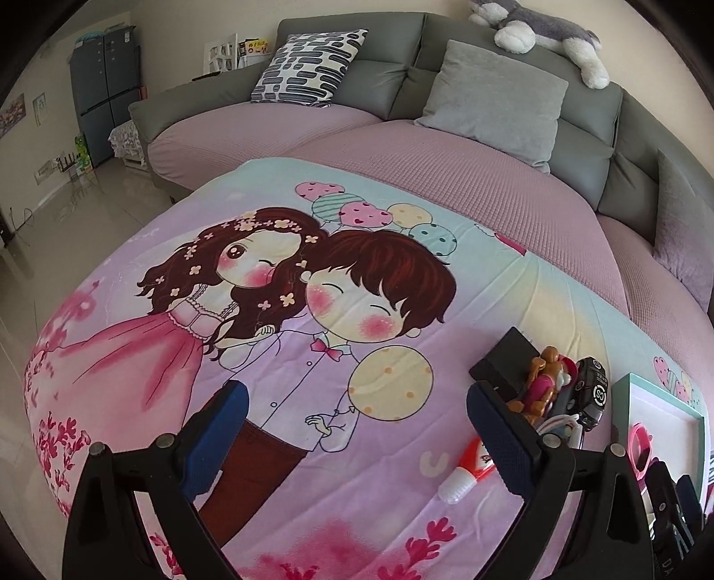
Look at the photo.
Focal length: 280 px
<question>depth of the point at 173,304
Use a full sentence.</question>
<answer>The point at 173,304 has a depth from the camera of 0.222 m.</answer>
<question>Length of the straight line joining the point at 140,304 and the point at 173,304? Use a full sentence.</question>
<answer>The actual distance between the point at 140,304 and the point at 173,304 is close to 0.042 m.</answer>
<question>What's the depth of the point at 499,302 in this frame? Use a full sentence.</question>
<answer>The z-distance from the camera to the point at 499,302 is 0.250 m.</answer>
